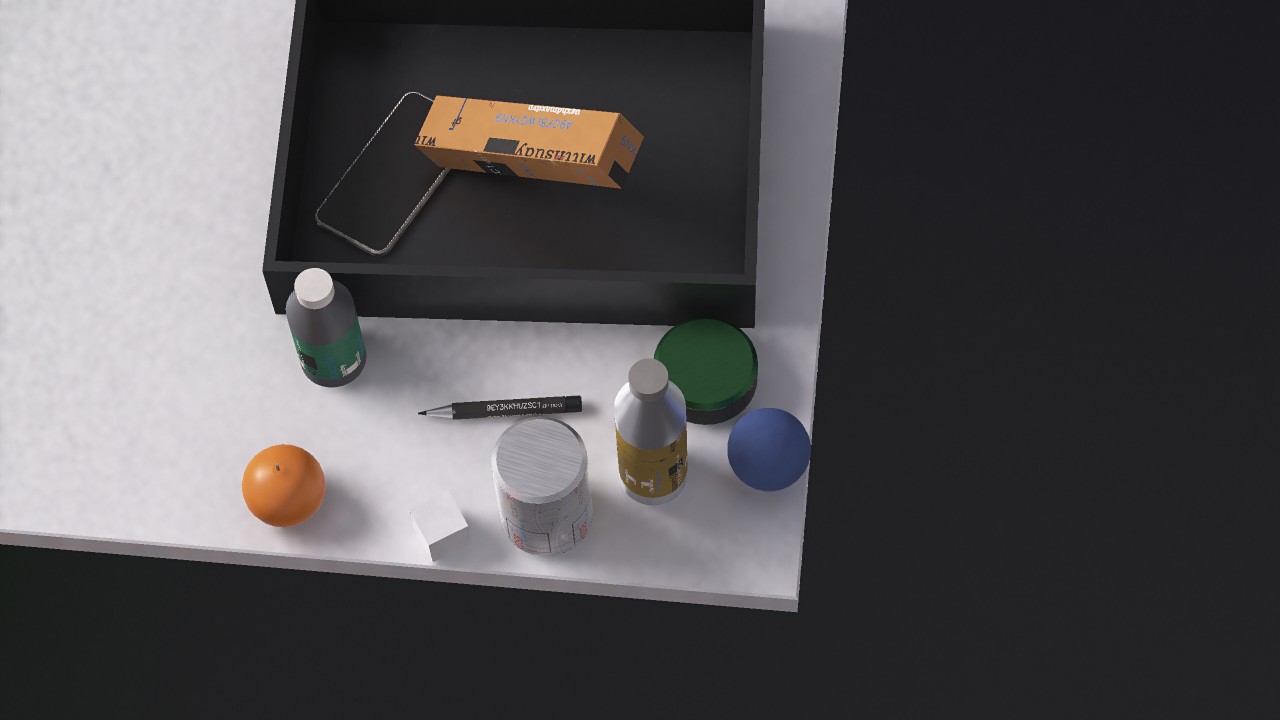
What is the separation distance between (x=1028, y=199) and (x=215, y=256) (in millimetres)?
1225

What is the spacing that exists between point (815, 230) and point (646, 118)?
0.593 feet

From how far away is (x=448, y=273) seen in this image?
2.244m

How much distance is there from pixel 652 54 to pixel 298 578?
2.963ft

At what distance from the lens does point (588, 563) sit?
2.206 m

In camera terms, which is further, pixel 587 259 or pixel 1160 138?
pixel 1160 138

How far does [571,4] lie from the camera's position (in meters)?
2.402

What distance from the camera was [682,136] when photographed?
2381 mm

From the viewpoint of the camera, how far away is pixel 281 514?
2.186 meters

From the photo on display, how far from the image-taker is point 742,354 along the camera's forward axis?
224.8cm

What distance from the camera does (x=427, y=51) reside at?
2427 millimetres

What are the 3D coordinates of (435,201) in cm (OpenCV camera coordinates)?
(-17.4, -13.5, 235.8)

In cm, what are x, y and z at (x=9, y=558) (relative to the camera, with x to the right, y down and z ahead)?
(-70.0, 22.0, 307.9)

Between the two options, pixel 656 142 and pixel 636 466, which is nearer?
pixel 636 466

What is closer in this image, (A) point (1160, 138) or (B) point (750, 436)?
(B) point (750, 436)

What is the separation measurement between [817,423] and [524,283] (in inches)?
36.90

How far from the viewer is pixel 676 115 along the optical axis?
2391mm
